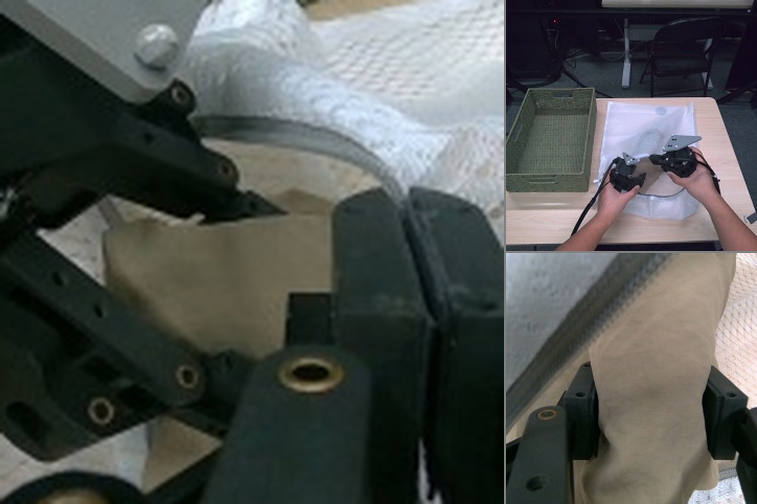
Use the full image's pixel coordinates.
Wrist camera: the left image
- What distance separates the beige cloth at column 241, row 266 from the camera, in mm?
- about 183 mm
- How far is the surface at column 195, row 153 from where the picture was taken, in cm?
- about 18.9 cm
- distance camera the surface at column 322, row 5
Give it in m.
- about 0.352 m
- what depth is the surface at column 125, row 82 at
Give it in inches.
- about 4.4 in
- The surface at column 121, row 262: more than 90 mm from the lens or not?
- yes
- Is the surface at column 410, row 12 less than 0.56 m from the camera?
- yes
